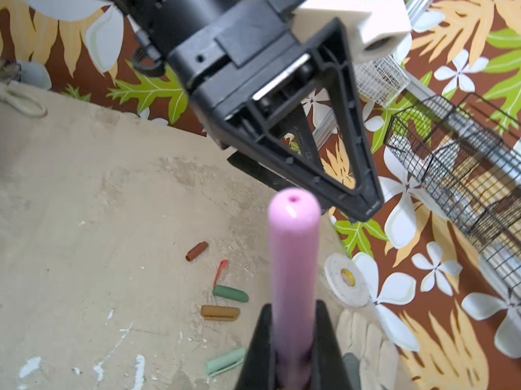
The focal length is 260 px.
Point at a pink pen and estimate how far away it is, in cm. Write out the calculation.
Position in the image: (295, 332)
Edges: (271, 295), (315, 297)
Size in the image = sqrt((315 - 271)**2 + (297 - 295)**2) = 44 px
Physical size ~ 1.1 cm
Distance = focal length * physical size / size in the image = 260 * 1.1 / 44 = 6.5 cm
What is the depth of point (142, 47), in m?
0.136
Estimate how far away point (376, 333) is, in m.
0.520
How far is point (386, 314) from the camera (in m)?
0.605
